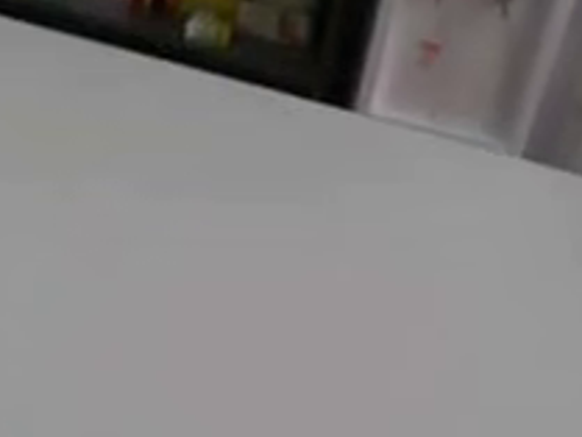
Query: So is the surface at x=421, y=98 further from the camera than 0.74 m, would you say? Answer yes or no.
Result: yes
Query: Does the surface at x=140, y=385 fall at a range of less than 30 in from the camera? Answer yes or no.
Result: yes
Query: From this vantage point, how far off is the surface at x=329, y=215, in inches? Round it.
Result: 20 in
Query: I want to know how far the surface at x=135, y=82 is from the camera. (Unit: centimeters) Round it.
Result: 63 cm
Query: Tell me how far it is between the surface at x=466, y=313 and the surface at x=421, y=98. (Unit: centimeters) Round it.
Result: 118 cm
